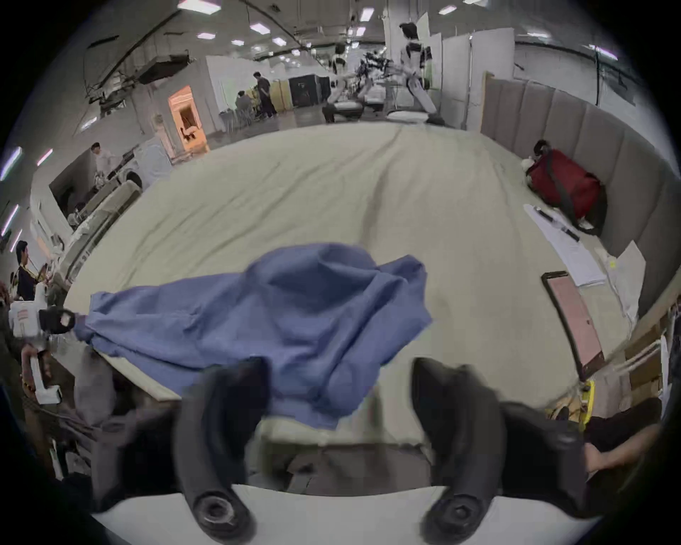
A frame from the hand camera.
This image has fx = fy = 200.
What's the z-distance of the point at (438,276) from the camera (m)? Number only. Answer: 0.214
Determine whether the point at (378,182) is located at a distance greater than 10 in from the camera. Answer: Yes.
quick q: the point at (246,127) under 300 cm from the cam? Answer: No.
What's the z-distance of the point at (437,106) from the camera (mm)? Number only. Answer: 2710
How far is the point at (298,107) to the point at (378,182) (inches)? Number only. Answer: 309.5
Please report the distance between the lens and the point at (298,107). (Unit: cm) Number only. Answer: 550.3
